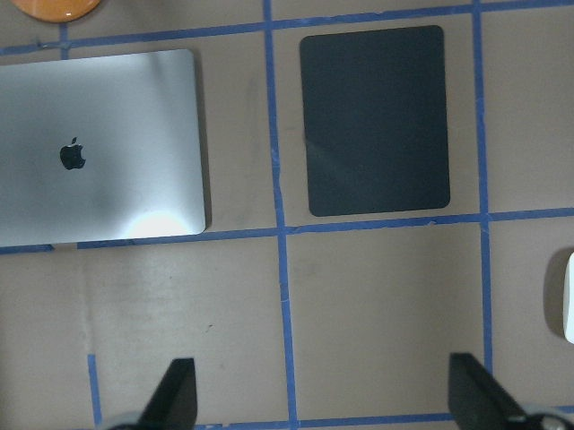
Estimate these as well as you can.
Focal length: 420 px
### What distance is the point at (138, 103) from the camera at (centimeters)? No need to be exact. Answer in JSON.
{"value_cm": 49}

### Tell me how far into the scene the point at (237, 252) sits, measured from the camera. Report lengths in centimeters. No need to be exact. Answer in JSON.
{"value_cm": 50}

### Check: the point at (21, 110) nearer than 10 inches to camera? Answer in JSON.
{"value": false}

